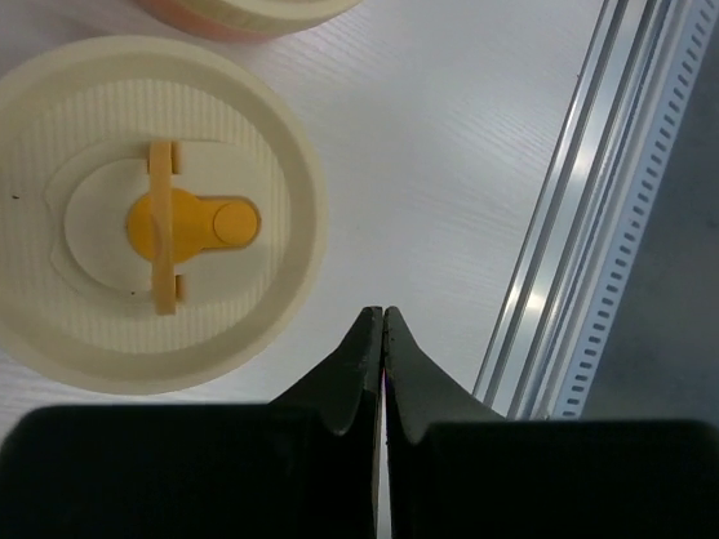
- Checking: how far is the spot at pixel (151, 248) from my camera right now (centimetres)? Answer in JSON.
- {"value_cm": 16.3}
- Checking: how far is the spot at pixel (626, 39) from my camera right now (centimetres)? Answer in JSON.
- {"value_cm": 35.4}
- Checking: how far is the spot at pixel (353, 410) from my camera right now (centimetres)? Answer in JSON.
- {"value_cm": 7.5}
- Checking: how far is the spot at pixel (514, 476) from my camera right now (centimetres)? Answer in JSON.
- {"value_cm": 3.1}
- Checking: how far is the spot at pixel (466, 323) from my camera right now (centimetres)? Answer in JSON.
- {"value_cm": 33.3}
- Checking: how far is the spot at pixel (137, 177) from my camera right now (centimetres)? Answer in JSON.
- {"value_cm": 15.9}
